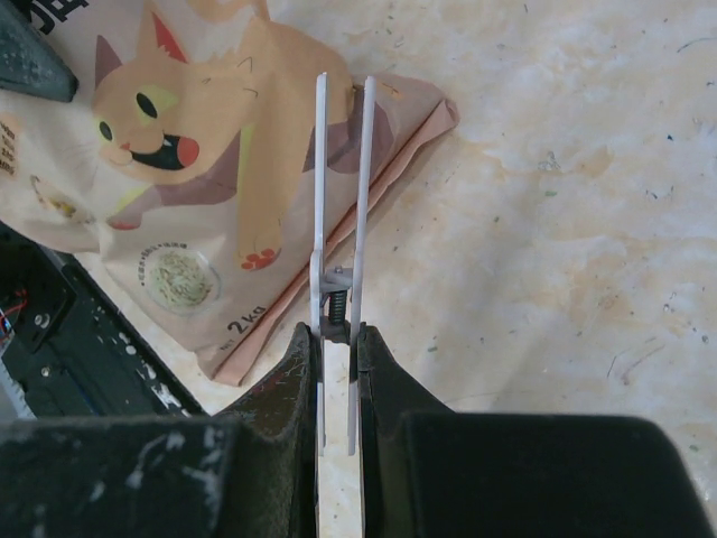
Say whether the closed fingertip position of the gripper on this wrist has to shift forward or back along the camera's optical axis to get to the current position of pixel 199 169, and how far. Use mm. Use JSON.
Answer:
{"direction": "forward", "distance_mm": 74}

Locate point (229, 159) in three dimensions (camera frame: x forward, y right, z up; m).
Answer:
(0.227, -0.067, 0.059)

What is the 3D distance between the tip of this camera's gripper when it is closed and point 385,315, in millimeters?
133

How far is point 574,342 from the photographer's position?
0.231 m

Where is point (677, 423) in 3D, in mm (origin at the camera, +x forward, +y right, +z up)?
(204, 150, -71)

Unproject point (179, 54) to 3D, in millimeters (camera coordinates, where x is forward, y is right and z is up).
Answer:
(224, -92, 112)

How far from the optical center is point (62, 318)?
41.3 centimetres

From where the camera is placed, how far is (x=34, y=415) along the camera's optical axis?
1.287ft

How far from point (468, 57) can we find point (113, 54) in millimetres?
220

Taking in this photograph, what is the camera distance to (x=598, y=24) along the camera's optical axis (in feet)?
0.883

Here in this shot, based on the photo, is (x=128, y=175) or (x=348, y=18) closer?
(x=128, y=175)

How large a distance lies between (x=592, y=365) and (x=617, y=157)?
0.117 m

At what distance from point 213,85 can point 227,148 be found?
0.034 metres

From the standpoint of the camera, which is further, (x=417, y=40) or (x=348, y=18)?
(x=348, y=18)

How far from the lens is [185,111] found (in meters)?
0.222

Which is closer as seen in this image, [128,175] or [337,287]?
[337,287]

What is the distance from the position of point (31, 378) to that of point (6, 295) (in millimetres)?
95

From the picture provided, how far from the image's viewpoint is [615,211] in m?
0.238

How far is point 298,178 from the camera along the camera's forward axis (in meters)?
0.249

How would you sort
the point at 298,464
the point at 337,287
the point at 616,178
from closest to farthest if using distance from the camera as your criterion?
the point at 298,464, the point at 337,287, the point at 616,178

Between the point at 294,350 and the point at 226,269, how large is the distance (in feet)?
0.499

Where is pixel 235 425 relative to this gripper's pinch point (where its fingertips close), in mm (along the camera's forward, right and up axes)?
(-110, -7, 7)

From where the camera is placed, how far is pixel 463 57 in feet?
0.998

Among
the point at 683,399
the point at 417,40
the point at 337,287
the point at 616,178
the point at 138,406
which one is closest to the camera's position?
the point at 337,287

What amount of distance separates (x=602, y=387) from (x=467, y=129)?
0.175 meters

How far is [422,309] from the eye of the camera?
0.887 feet

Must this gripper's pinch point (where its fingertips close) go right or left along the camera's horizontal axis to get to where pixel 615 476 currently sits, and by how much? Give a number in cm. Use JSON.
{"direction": "right", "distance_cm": 2.2}
